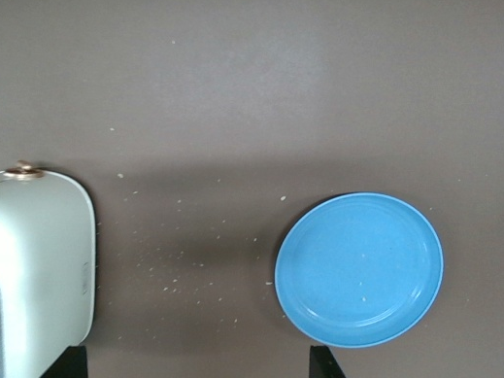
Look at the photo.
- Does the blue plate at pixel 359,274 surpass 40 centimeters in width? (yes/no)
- no
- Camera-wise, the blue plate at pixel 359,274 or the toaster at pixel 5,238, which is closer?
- the toaster
